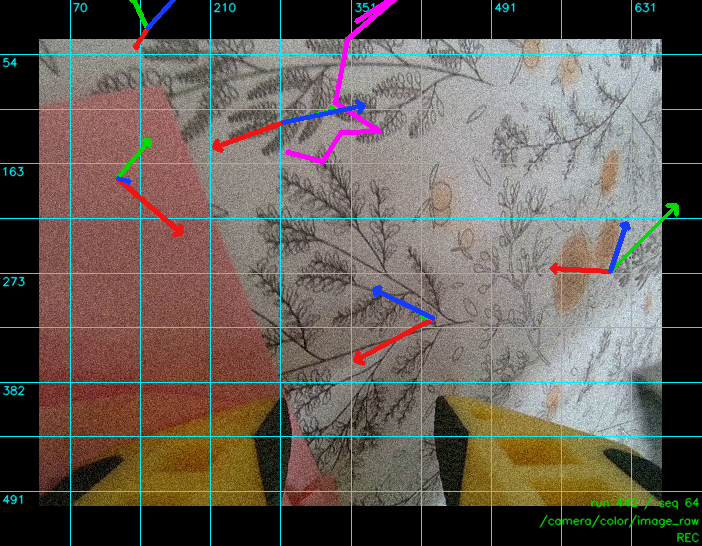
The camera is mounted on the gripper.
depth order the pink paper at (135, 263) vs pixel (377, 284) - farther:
pixel (377, 284)
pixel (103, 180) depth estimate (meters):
0.06
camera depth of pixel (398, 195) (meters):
0.11
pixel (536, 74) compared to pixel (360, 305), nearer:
pixel (360, 305)
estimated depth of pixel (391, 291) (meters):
0.11
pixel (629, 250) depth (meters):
0.23
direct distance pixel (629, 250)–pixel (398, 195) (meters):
0.20
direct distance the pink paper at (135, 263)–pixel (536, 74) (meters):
0.14
